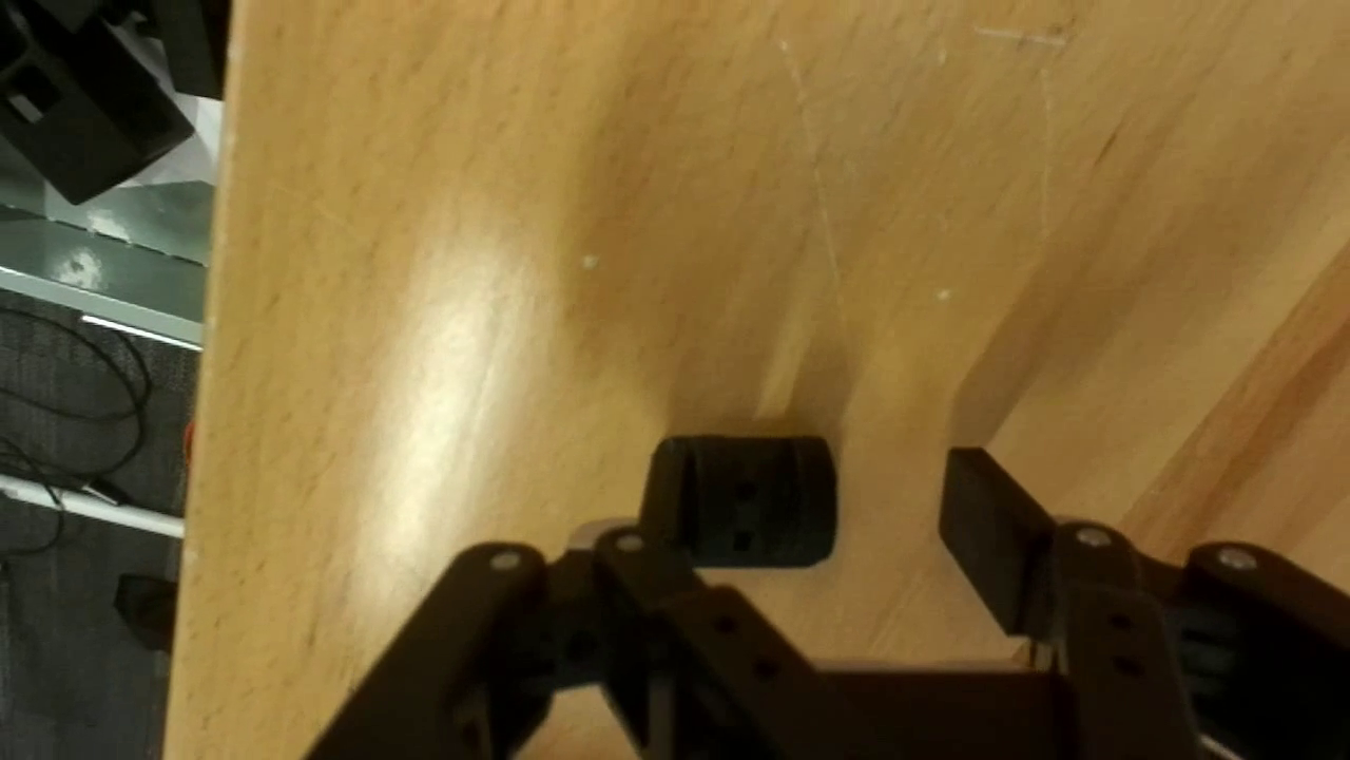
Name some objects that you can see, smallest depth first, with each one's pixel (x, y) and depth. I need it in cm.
- black plastic part: [725, 501]; 16.2 cm
- black plastic part: [76, 105]; 31.3 cm
- white pole: [30, 492]; 126.6 cm
- black cable: [42, 471]; 128.9 cm
- black plastic part: [147, 605]; 140.9 cm

